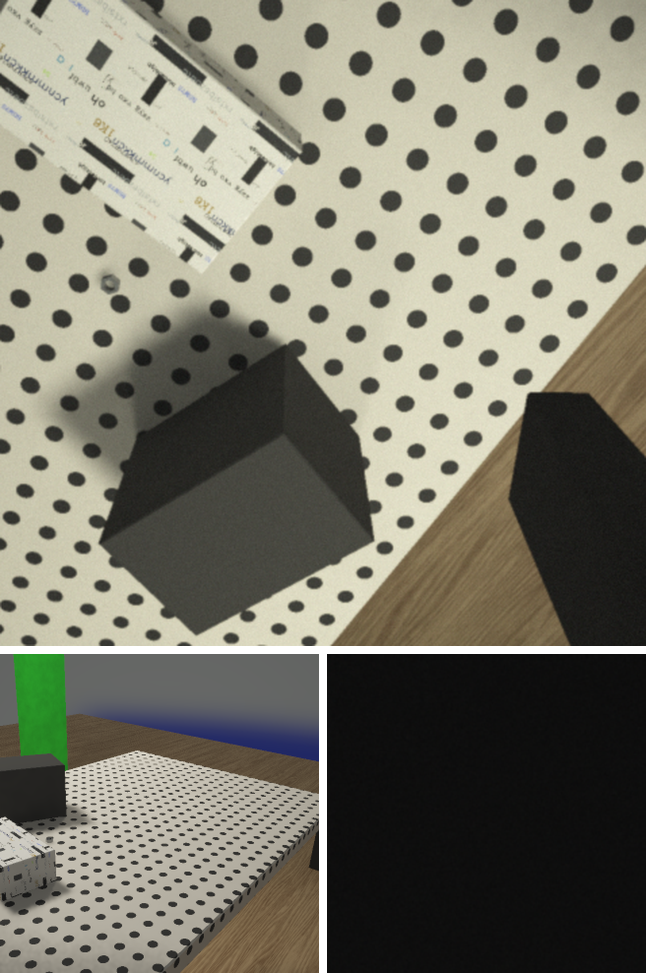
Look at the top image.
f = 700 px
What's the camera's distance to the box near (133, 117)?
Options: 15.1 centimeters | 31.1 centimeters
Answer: 31.1 centimeters
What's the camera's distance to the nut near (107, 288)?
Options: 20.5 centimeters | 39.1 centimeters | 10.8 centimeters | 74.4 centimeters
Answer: 39.1 centimeters
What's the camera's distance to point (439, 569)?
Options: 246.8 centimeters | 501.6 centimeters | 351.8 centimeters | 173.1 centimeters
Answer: 173.1 centimeters
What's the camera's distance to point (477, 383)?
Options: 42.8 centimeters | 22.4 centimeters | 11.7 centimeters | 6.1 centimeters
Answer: 42.8 centimeters
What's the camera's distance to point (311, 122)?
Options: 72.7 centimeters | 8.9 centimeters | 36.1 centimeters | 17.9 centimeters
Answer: 36.1 centimeters
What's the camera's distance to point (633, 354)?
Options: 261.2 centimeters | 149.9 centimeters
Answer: 149.9 centimeters
